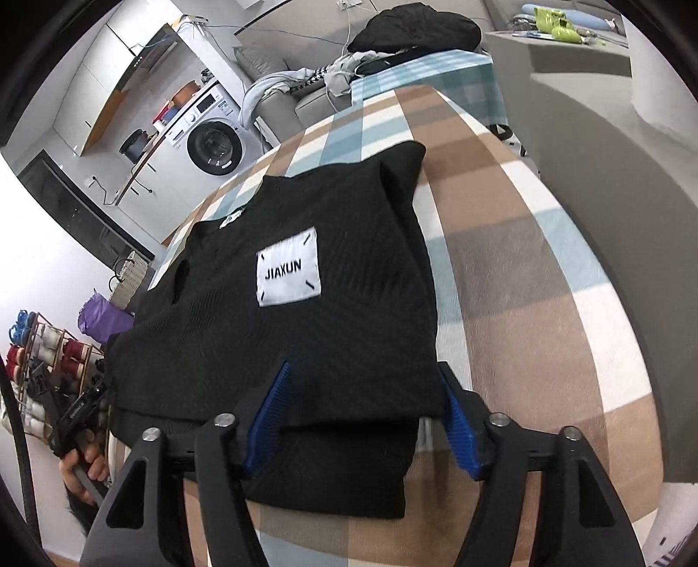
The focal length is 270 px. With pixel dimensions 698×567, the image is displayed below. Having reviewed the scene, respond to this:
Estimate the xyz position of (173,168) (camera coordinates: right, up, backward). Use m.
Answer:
(-1.552, 1.117, -1.669)

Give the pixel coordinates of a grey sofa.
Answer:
(611, 131)

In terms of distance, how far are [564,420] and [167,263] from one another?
64.7 cm

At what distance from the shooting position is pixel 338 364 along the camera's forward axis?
5.04 inches

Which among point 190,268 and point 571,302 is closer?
point 571,302

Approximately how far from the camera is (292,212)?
0.252m

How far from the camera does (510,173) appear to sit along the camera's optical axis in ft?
0.521

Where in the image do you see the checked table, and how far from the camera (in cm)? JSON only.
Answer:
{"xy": [502, 244], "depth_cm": 13.6}

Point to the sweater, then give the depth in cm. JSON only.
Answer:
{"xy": [306, 305], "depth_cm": 16.0}

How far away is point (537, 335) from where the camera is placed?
104mm

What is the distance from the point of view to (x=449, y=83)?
25.87 inches

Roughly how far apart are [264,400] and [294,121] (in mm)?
1678

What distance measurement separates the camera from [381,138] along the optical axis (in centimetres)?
28.7

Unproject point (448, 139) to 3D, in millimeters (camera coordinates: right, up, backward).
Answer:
(88, 157, -216)

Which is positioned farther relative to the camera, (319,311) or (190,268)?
(190,268)

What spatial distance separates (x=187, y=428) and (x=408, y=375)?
0.609ft

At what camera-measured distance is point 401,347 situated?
0.115m

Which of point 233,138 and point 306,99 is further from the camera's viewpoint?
point 233,138

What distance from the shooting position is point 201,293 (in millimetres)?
248

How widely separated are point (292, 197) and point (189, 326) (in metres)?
0.173
